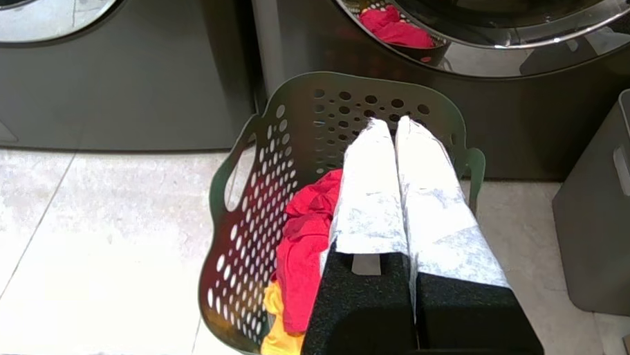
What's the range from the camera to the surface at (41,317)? I'd estimate 0.787 metres.
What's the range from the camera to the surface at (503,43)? I'd estimate 0.595 metres.
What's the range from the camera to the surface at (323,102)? I'd estimate 0.687 metres.
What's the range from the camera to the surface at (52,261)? I'd estimate 0.839 metres.
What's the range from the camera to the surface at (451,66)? I'd estimate 0.643 metres.
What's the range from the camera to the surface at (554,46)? I'd estimate 0.585 metres.
